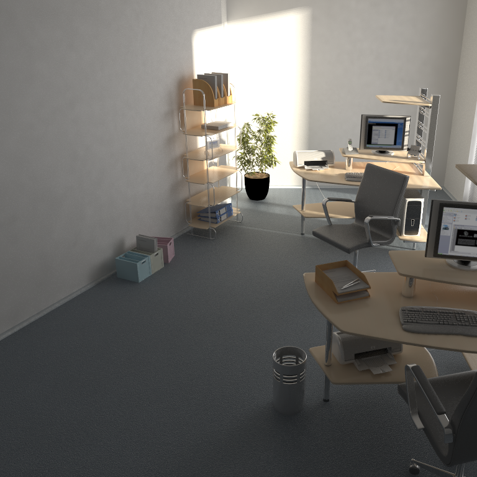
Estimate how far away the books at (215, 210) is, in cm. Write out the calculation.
Edges: (198, 213), (232, 206)
True size ≈ 37.7 cm
Size in pixels = √((232 − 198)² + (213 − 206)²) = 35 px
Focal length ≈ 550 px
Depth = focal length × true size / size in pixels = 550 × 37.7 / 35 = 592.4 cm
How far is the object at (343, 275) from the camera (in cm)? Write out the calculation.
Edges: (316, 282), (363, 274)
True size ≈ 29.1 cm
Size in pixels = √((363 − 316)² + (282 − 274)²) = 48 px
Depth = focal length × true size / size in pixels = 550 × 29.1 / 48 = 333.4 cm
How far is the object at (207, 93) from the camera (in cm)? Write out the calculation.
Edges: (193, 98), (219, 98)
True size ≈ 26.8 cm
Size in pixels = 219 − 193 = 26 px
Depth = focal length × true size / size in pixels = 550 × 26.8 / 26 = 566.9 cm
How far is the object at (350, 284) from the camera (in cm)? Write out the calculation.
Edges: (341, 288), (361, 279)
True size ≈ 12.7 cm
Size in pixels = √((361 − 341)² + (288 − 279)²) = 22 px
Depth = focal length × true size / size in pixels = 550 × 12.7 / 22 = 317.5 cm
